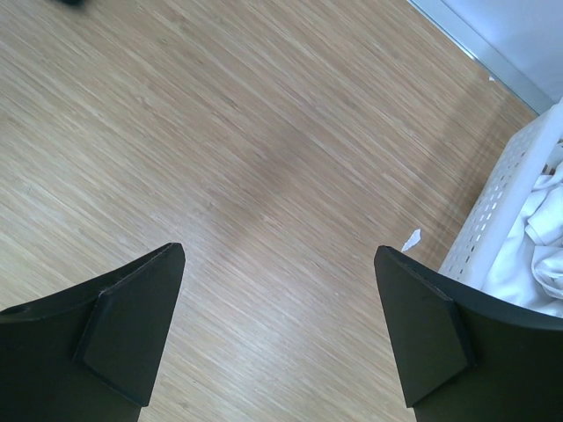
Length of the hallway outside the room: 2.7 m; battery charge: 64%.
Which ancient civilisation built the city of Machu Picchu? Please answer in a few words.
The Inca civilisation

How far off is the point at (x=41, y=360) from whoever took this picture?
2.5 in

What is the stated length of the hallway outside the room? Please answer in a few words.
2.7 m

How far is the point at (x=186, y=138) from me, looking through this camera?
12.8 in

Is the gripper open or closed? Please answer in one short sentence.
The gripper is open.

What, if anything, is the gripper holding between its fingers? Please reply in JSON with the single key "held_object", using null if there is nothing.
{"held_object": null}

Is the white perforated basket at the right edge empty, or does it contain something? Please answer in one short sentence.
The basket contains white fabric.

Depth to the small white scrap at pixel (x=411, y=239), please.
13.9 in

